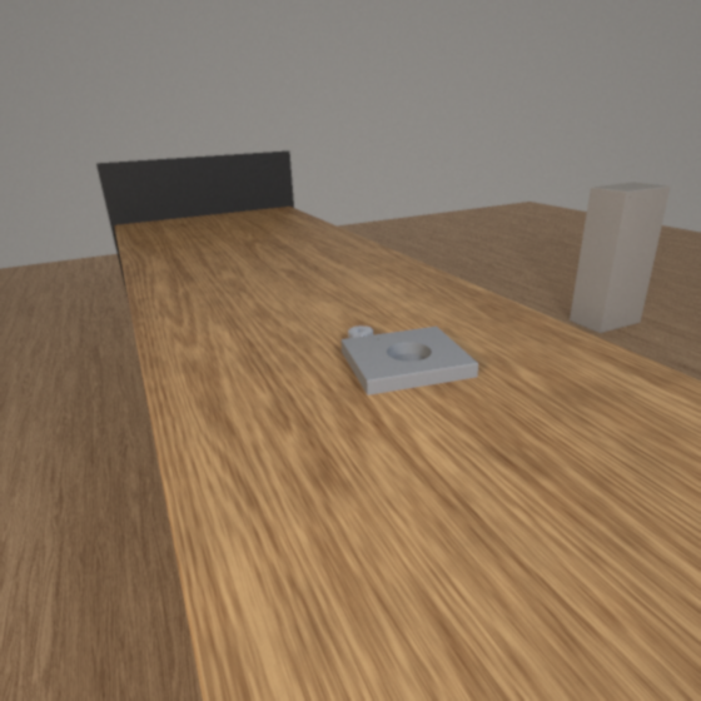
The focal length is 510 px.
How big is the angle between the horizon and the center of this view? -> About 25°.
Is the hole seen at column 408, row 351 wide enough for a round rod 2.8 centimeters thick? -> Yep.
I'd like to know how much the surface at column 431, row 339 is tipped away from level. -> About 1°.
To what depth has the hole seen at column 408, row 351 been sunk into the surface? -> About 1.5 centimeters.
